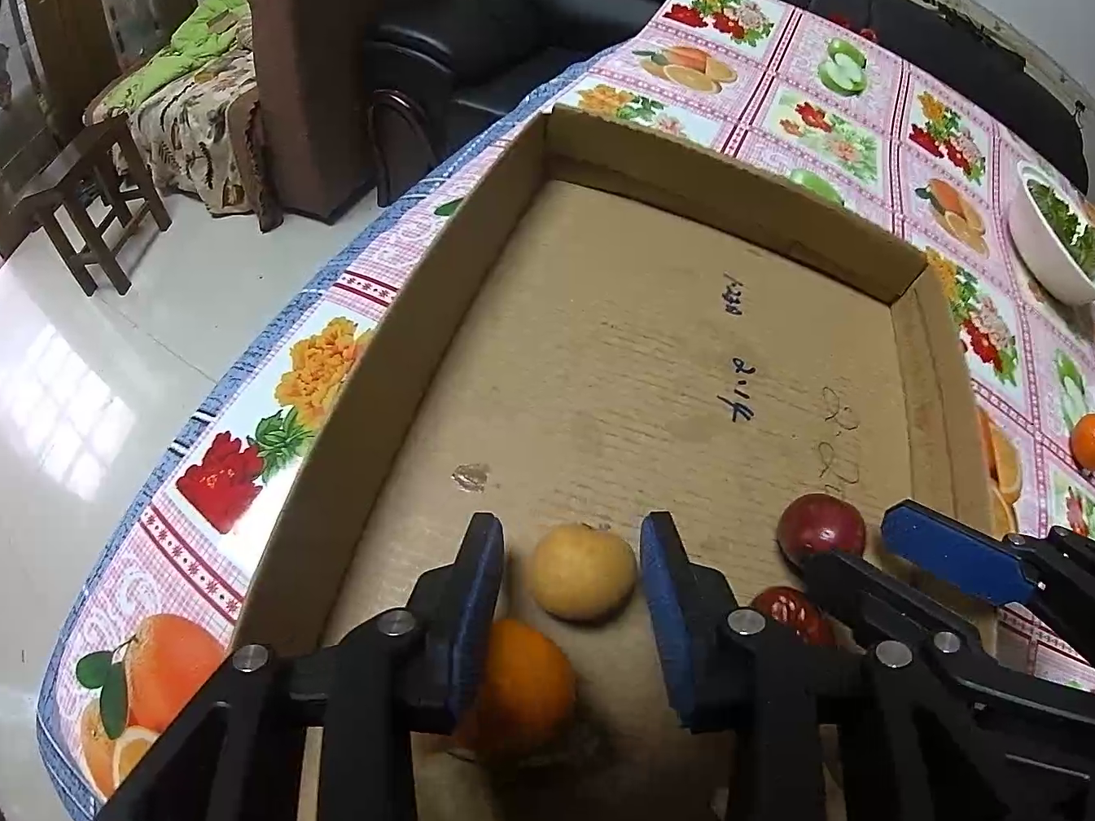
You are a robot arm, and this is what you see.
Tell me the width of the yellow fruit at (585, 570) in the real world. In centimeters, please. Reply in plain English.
The physical width of the yellow fruit at (585, 570) comes out to 2.8 centimeters.
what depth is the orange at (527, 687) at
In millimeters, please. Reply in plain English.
The orange at (527, 687) has a depth from the camera of 92 millimeters.
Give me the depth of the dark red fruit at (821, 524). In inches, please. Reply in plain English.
Measured from the camera, the dark red fruit at (821, 524) is 5.1 inches away.
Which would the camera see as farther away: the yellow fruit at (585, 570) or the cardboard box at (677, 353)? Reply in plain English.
Comparing the cardboard box at (677, 353) and the yellow fruit at (585, 570), the more distant object is the cardboard box.
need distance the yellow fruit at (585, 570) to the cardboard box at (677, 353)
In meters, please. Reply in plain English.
Measured point to point, the yellow fruit at (585, 570) and the cardboard box at (677, 353) are 0.094 meters apart.
